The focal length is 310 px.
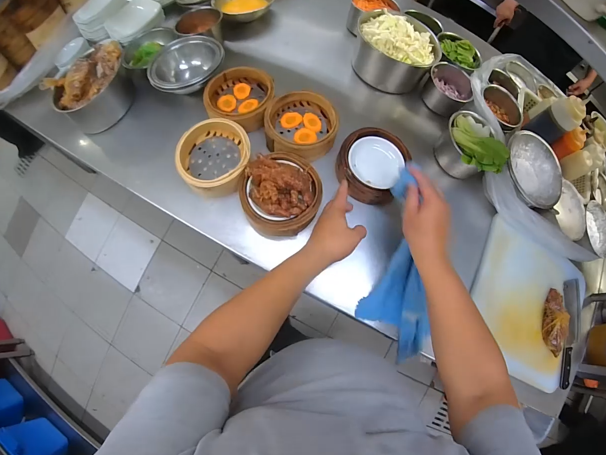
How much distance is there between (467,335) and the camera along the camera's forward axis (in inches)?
13.71

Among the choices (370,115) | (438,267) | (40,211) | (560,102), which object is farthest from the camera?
(40,211)

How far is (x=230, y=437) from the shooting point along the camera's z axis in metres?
0.202

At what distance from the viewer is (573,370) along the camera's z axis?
525 millimetres

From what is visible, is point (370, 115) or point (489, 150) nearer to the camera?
point (489, 150)

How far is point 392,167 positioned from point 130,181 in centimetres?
56.6

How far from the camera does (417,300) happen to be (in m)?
0.538

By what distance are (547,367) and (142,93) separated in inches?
48.05

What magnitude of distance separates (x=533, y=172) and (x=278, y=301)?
2.133 feet

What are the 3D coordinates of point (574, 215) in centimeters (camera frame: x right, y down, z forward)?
(70.4, -5.6, 57.1)

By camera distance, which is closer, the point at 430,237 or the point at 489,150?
the point at 430,237

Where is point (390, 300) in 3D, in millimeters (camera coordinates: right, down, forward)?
(165, 135, 554)

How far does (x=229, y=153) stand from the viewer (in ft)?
1.888

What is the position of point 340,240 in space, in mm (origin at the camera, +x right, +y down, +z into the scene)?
(60, 20, 490)

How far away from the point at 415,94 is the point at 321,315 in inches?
42.21

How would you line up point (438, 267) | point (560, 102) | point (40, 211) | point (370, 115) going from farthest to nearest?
point (40, 211) > point (370, 115) > point (560, 102) > point (438, 267)

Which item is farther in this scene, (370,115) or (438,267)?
(370,115)

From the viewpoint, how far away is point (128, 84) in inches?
25.03

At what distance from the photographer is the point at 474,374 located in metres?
0.312

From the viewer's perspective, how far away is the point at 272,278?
0.437 m

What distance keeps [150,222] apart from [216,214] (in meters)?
1.065

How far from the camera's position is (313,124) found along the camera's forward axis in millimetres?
603

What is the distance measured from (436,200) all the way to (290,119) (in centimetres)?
32.7
